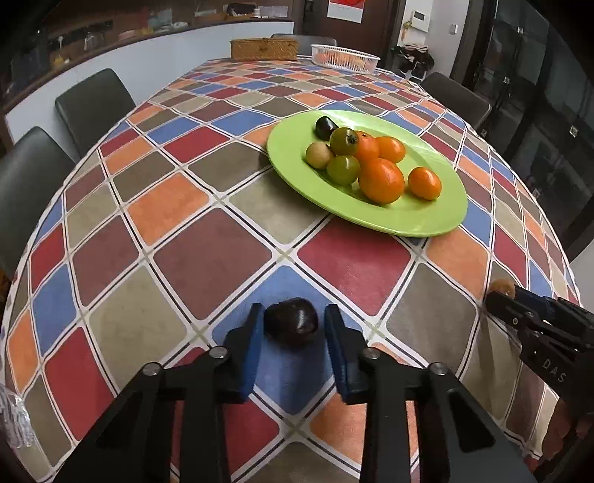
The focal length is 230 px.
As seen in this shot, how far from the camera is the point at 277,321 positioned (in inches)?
4.39

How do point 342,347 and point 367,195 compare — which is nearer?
point 342,347

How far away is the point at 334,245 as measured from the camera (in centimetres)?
16.2

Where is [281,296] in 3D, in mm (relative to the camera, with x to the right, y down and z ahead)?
(-8, 27, 137)

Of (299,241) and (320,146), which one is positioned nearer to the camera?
(299,241)

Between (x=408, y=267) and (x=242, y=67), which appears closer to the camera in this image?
(x=408, y=267)

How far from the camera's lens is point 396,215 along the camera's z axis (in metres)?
0.165

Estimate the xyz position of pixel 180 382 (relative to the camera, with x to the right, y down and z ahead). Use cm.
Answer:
(-4.1, 4.7, 6.5)

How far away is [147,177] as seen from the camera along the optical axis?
7.70 inches

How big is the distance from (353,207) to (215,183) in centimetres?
12.2

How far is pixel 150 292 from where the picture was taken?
13.0 cm

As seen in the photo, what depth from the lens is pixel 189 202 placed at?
6.96 inches

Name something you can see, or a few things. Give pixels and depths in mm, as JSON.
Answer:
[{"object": "dark fruit", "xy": [291, 322], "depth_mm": 109}]

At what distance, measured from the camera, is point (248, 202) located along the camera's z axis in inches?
7.08

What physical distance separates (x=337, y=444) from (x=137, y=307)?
148 millimetres

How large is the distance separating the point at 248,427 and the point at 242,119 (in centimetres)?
33.2

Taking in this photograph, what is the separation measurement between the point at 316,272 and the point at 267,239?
1.64 inches

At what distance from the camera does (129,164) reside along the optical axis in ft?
0.695
